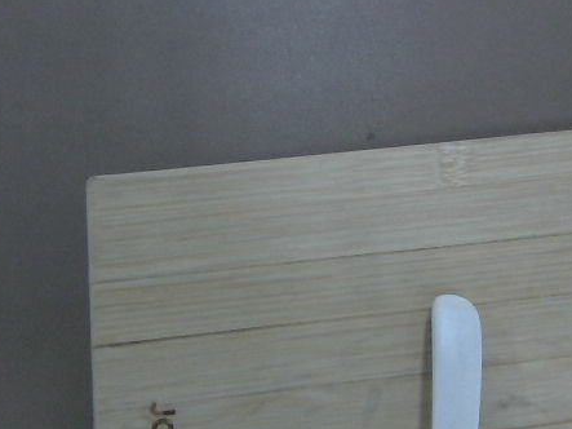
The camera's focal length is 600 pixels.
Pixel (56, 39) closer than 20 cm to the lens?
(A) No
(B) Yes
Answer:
A
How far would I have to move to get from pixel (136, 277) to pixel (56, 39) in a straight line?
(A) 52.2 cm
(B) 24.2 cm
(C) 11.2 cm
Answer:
C
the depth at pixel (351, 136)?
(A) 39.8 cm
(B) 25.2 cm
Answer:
B
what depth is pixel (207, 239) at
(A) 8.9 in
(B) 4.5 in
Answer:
A
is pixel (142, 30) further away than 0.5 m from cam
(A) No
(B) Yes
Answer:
A
